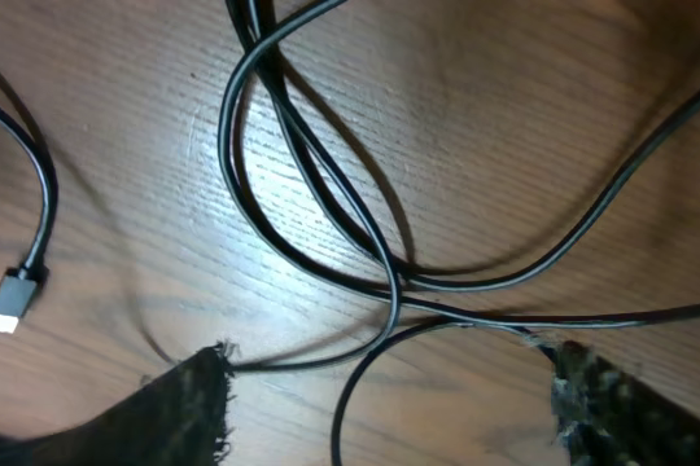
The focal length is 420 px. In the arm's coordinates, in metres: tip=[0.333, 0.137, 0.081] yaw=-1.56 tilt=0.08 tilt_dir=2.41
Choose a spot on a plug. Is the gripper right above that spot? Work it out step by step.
Plug: at (20, 284)
Where the gripper would land: (395, 209)
Gap right in the image ≈ -0.193 m
Gap up in the image ≈ -0.049 m
Image right, in the arm's axes = (cos(yaw), sin(yaw)) = (cos(-1.56), sin(-1.56)) = (0.011, -1.000)
Image up, in the arm's axes = (-sin(yaw), cos(yaw)) = (1.000, 0.011)
Move = gap right × image right + gap up × image up = -0.193 × (0.011, -1.000) + (-0.049) × (1.000, 0.011) = (-0.051, 0.192) m
Target = tip + move = (0.333, 0.137) + (-0.051, 0.192) = (0.282, 0.329) m
Length of the move = √((-0.051)² + 0.192²) = 0.199 m
Lined up (within 0.02 m)? 0.199 ≥ 0.02, so no
